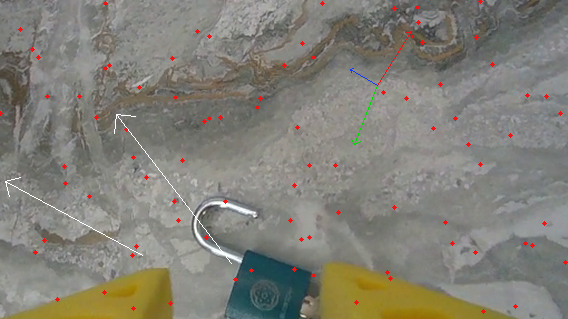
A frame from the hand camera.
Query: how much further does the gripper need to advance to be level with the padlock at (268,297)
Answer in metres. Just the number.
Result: 0.040
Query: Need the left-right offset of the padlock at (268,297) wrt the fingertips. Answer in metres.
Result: 0.008 to the right
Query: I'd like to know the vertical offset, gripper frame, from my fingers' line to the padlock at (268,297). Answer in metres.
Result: 0.046 down
